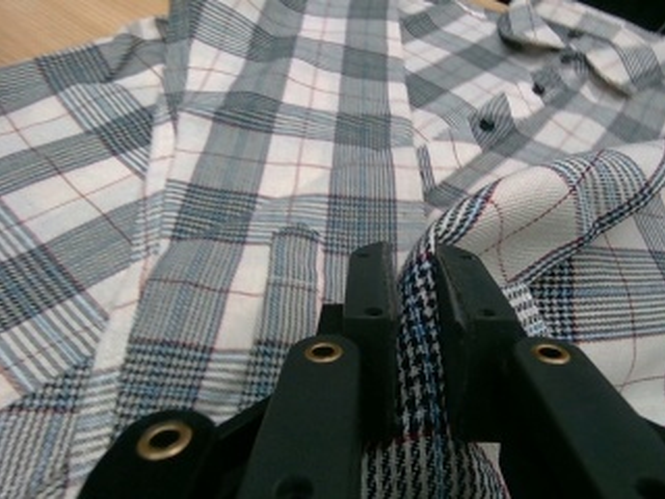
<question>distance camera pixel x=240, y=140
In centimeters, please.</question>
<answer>26.9 cm</answer>
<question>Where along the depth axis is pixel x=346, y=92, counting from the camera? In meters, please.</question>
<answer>0.322 m</answer>
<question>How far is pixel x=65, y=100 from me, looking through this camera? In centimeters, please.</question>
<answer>28.1 cm</answer>
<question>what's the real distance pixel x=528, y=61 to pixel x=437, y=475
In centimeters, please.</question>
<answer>40.8 cm</answer>
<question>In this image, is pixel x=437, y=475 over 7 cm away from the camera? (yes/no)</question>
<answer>yes</answer>
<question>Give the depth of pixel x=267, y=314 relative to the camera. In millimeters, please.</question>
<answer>187 mm</answer>
